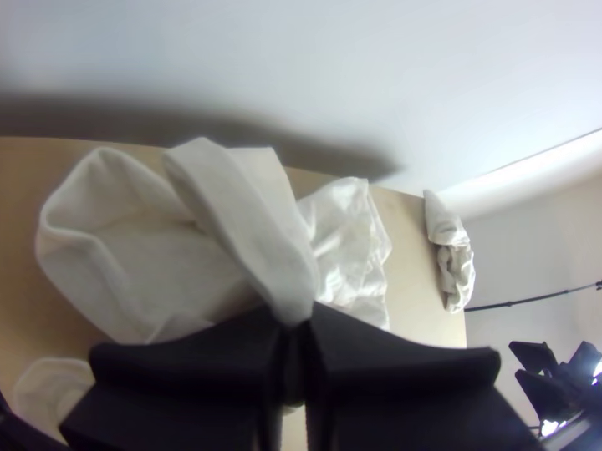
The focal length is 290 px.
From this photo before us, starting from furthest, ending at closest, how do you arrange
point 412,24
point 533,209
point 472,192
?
point 533,209 → point 472,192 → point 412,24

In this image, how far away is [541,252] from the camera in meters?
1.380

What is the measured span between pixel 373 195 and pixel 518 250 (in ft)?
5.356

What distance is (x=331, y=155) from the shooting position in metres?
0.676

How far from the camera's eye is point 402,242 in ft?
1.889

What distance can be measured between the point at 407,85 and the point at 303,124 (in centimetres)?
20.9

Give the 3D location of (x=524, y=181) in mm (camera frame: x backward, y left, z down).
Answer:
(-1041, -1048, -210)

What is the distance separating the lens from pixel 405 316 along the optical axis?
52.1cm

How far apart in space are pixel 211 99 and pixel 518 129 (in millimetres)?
762

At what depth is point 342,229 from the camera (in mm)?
409

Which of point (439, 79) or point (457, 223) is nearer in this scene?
point (439, 79)

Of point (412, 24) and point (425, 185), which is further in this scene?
point (425, 185)

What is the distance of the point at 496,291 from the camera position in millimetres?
1616

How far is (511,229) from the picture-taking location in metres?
1.555

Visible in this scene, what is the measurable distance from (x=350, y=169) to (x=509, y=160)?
1.971 ft

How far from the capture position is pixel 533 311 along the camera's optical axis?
1356mm

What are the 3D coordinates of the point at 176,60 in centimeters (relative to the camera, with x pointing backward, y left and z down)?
(-31.6, 16.5, -22.3)

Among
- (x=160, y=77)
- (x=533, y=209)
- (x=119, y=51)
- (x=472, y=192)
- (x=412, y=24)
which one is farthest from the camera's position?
(x=533, y=209)

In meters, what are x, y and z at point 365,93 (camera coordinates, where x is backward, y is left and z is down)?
(-0.454, -0.113, -0.229)

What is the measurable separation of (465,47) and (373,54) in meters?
0.156

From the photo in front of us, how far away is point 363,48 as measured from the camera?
35.0cm

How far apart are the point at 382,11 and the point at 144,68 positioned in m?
0.324

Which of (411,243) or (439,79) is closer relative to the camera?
(439,79)
